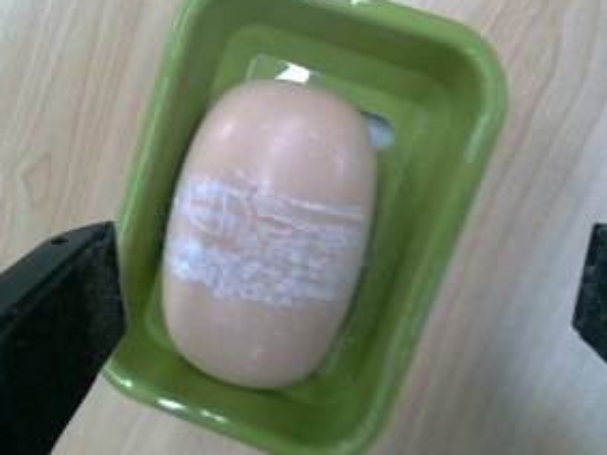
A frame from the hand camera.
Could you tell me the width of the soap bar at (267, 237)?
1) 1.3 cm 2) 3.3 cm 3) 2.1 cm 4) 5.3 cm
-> 4) 5.3 cm
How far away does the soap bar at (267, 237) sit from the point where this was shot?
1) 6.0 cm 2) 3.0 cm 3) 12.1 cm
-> 3) 12.1 cm
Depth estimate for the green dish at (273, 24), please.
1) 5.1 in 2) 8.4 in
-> 1) 5.1 in
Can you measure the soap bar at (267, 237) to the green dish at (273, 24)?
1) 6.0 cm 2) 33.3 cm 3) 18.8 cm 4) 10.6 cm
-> 1) 6.0 cm
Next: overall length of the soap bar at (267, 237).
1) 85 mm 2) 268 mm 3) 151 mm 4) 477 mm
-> 1) 85 mm
